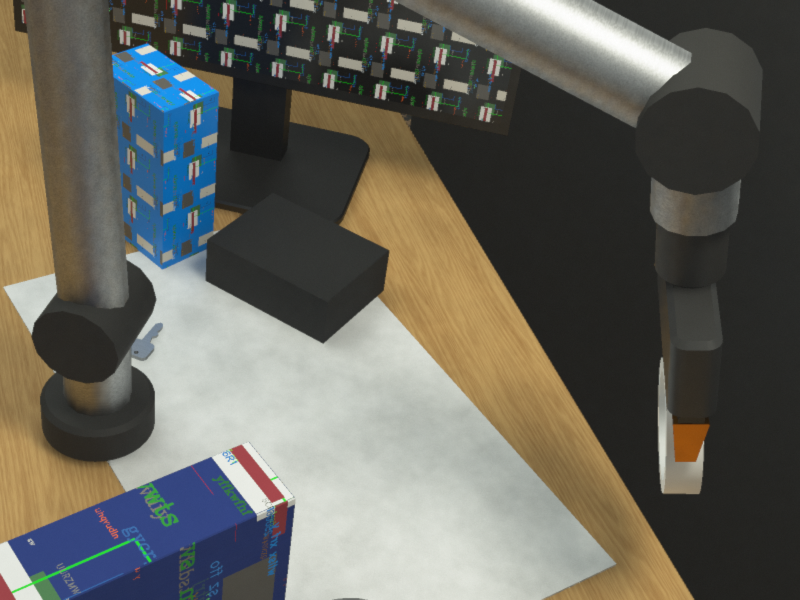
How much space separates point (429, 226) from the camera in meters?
1.311

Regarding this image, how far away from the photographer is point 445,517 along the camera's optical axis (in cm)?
101.4

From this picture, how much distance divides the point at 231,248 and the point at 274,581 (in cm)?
38.8

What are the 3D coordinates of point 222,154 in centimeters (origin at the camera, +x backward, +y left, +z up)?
(-134.3, 18.3, 15.0)

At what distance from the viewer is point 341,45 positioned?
123.9cm

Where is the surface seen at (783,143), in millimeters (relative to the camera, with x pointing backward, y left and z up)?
(-1312, -386, 158)

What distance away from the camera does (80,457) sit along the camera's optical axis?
3.300 ft

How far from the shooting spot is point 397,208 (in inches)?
52.29

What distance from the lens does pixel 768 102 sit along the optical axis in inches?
52.26

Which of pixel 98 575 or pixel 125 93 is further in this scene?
pixel 125 93

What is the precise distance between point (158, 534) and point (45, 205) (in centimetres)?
57.1

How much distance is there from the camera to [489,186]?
202.4cm

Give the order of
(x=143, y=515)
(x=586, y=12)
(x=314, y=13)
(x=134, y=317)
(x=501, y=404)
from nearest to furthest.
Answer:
1. (x=586, y=12)
2. (x=143, y=515)
3. (x=134, y=317)
4. (x=501, y=404)
5. (x=314, y=13)

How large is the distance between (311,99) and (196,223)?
322 millimetres

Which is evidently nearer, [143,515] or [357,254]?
[143,515]

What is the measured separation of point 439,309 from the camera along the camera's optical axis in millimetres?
1212

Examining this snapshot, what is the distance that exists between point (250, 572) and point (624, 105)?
37.4 cm
